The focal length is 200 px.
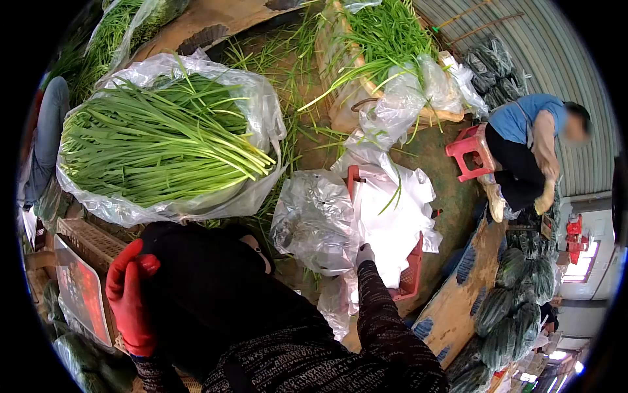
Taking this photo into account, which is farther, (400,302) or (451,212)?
(451,212)

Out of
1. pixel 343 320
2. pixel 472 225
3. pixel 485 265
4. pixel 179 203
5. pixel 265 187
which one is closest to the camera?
pixel 179 203

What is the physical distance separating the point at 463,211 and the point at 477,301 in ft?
1.929

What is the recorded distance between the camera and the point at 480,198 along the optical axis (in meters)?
1.066

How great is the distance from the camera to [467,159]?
1030 millimetres

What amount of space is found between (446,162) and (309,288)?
0.957 m

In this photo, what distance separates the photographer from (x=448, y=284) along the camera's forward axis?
750mm

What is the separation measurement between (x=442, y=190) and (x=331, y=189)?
689 millimetres

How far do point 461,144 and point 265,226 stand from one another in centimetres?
104.2

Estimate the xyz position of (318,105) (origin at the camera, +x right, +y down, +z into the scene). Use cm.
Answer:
(-0.7, -38.4, 74.6)

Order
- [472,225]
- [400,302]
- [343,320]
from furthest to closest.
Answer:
[472,225] → [400,302] → [343,320]

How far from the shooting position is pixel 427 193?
67.7cm

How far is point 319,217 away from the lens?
62.3cm

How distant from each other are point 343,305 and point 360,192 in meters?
0.376

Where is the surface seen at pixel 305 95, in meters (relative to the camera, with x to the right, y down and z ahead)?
(-0.062, -0.435, 0.742)

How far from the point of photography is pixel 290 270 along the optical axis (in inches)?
26.35

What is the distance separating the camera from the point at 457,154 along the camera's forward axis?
2.937 ft

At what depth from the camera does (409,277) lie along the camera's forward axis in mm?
718

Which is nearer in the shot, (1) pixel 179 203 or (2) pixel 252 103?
(1) pixel 179 203

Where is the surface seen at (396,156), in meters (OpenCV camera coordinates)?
(0.340, -0.203, 0.844)

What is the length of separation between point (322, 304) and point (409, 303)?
1.612 ft

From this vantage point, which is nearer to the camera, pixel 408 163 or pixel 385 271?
pixel 385 271

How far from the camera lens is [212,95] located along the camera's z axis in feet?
1.062
